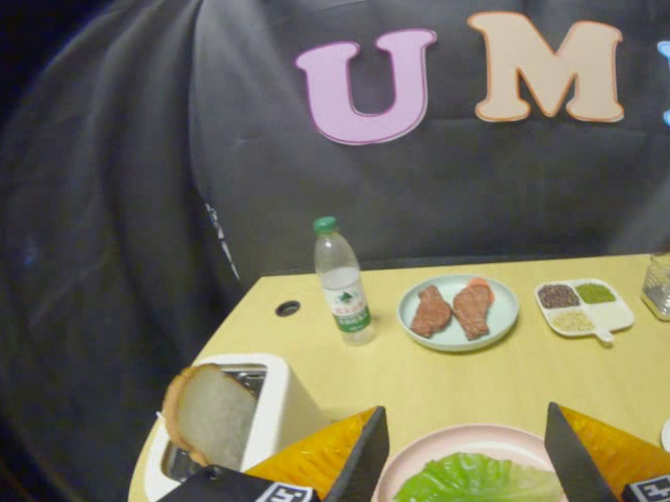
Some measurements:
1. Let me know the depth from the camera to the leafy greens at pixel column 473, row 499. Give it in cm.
20.1
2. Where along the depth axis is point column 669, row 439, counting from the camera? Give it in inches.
6.4
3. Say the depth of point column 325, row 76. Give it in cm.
69.8
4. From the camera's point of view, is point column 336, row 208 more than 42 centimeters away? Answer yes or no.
Yes.
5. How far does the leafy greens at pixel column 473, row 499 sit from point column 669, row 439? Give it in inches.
9.7
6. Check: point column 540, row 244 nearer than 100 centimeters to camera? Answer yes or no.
Yes.
